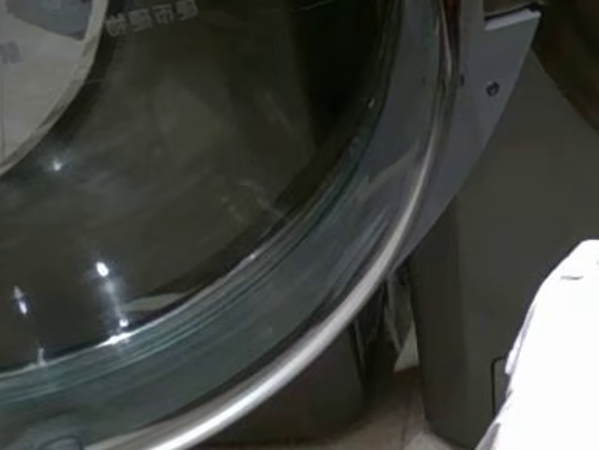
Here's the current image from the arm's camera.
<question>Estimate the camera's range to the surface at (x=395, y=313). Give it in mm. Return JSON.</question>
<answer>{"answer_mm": 866}</answer>
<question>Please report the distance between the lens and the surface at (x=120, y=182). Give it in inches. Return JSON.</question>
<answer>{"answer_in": 19.4}</answer>
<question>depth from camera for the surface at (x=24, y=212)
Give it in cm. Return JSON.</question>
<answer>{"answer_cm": 48.9}</answer>
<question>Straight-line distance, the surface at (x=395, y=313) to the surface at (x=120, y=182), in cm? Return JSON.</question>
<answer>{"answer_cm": 41.5}</answer>
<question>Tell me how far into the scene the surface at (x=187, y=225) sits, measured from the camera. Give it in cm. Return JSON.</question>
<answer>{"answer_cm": 50.8}</answer>
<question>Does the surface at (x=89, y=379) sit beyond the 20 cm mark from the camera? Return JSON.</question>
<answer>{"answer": true}</answer>
